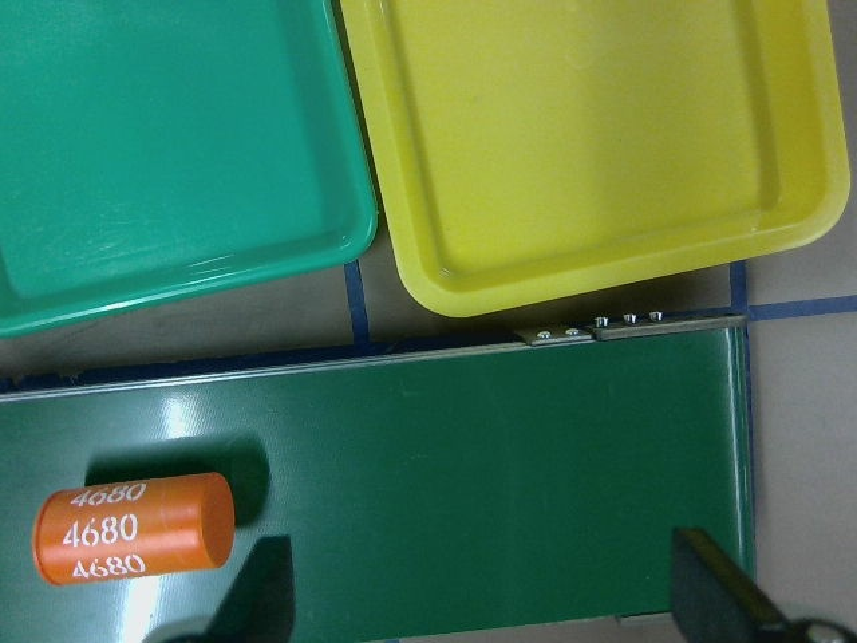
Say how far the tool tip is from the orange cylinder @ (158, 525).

Something like 206 millimetres.

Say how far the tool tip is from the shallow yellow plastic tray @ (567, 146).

Something like 278 millimetres.

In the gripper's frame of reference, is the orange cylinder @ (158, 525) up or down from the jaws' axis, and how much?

You'd move 57 millimetres down.

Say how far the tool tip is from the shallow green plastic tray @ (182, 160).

Something like 306 millimetres.

